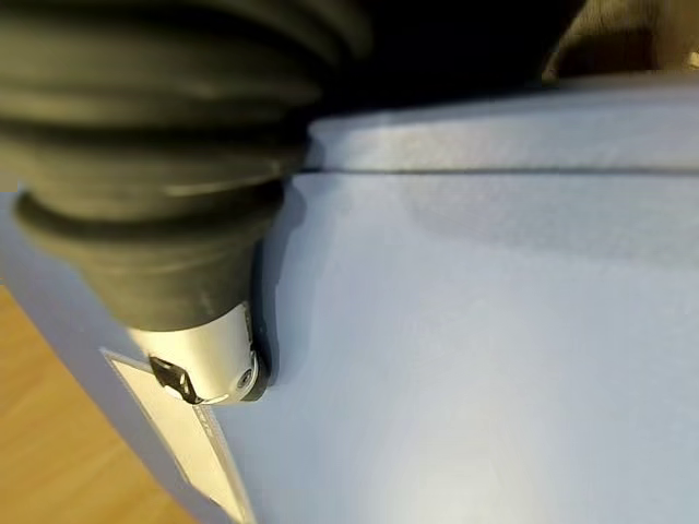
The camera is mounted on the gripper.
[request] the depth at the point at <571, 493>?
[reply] About 0.081m from the camera.
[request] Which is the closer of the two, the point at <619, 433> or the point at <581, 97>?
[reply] The point at <581, 97> is nearer the lens.
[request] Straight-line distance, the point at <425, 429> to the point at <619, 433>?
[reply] Straight line: 0.046m.
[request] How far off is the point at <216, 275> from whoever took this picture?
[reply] The depth is 0.080m.
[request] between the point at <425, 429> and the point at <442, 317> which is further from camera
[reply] The point at <425, 429> sits farther back.
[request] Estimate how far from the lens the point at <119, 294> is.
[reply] The camera is 0.080m from the point at <119, 294>.
